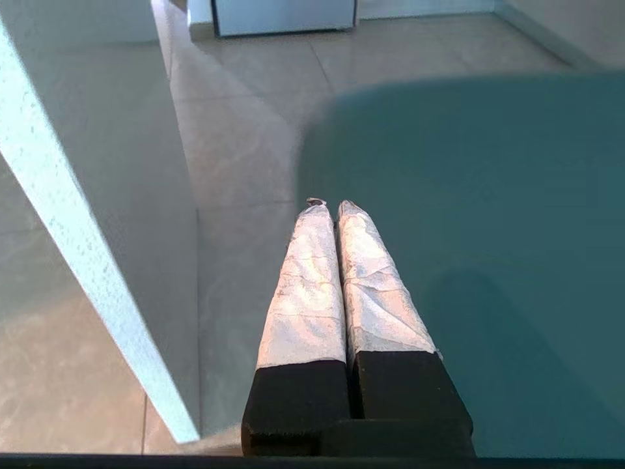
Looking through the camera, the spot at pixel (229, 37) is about 200.7 cm away.
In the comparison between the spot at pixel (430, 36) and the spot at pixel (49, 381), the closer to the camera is the spot at pixel (49, 381).
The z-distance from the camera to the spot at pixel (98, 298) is 43.2 cm.
